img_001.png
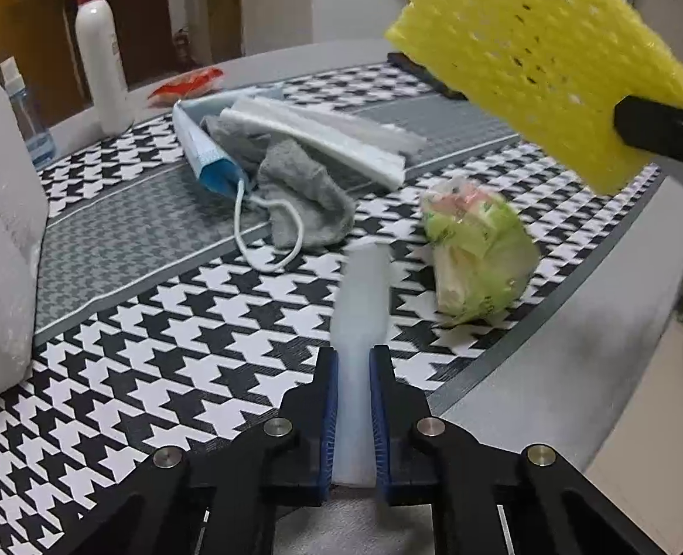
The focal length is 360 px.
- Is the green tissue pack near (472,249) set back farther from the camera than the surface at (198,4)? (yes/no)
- no
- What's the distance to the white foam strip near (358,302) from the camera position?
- 145 millimetres
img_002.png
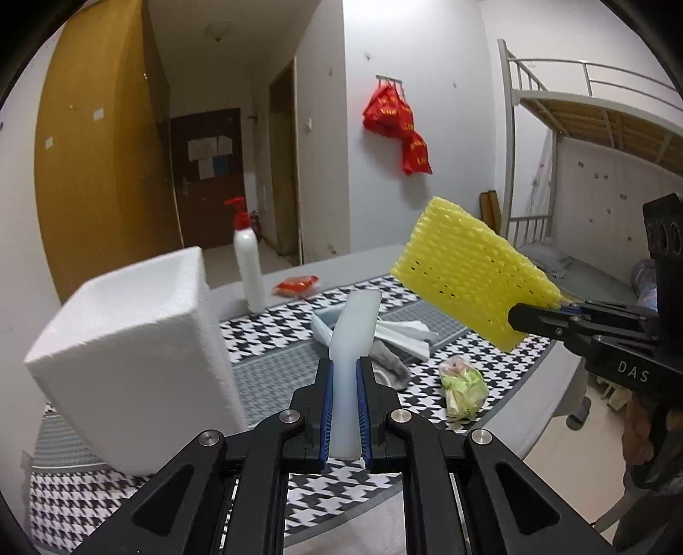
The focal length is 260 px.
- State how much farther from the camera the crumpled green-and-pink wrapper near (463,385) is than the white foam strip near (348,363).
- 123 millimetres
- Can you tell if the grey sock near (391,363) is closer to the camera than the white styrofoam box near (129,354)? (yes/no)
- no
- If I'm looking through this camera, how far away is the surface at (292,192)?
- 2681 millimetres
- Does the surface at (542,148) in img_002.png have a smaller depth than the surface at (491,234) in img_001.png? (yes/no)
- no
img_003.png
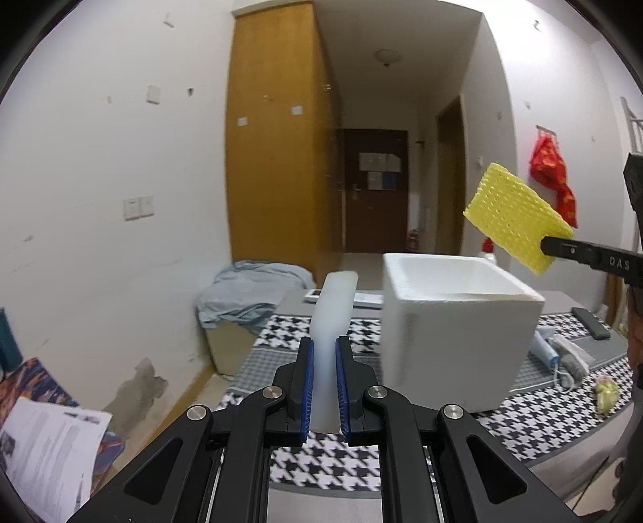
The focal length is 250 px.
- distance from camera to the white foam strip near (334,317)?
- 135 millimetres
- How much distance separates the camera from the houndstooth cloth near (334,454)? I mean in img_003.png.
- 221 millimetres
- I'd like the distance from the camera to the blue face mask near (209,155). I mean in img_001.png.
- 178 millimetres
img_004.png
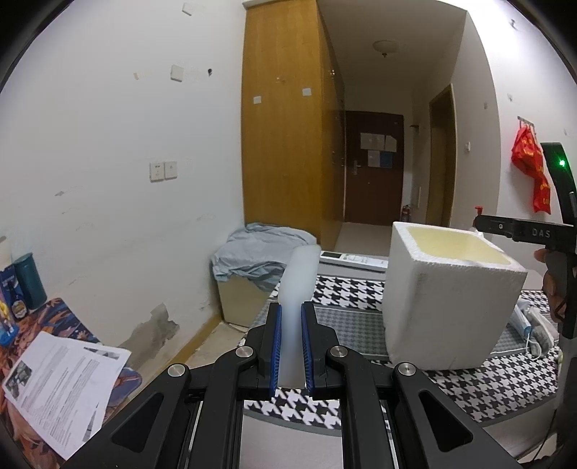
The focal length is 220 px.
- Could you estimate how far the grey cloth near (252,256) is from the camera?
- 1248 millimetres
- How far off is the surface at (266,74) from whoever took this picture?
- 1225 millimetres
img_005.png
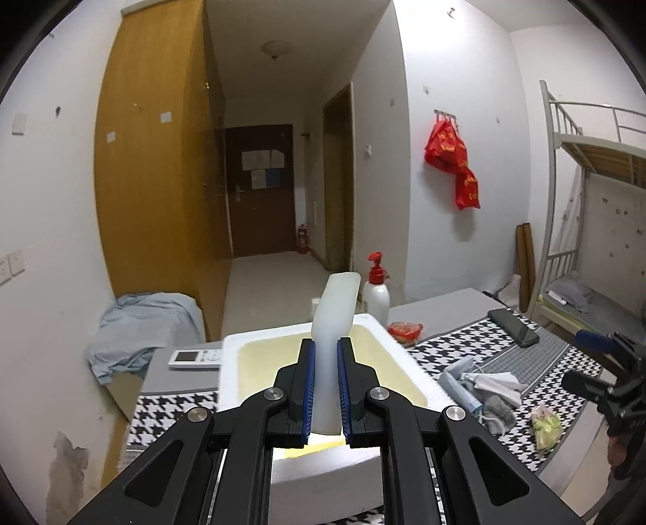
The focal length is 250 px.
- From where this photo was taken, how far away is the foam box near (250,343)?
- 250 millimetres
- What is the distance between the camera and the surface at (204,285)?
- 1465 millimetres
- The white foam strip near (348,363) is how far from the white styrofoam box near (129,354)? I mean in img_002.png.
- 143 millimetres
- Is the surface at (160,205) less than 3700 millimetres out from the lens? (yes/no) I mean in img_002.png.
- yes
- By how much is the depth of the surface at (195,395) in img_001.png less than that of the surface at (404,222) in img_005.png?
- 1348 millimetres
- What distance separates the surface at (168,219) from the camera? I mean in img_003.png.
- 968 millimetres
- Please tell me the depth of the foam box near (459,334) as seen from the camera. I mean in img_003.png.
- 209 millimetres
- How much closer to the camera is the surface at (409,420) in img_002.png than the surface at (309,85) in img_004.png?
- 1115 millimetres
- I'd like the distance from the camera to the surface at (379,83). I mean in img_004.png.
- 2770 millimetres
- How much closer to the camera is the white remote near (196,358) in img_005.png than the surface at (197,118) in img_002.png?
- 2189 millimetres
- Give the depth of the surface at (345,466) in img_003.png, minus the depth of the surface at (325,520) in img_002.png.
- 48 millimetres
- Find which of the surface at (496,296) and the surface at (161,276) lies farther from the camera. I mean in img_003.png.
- the surface at (161,276)
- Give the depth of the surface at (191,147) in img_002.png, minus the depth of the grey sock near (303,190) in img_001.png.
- 2592 millimetres
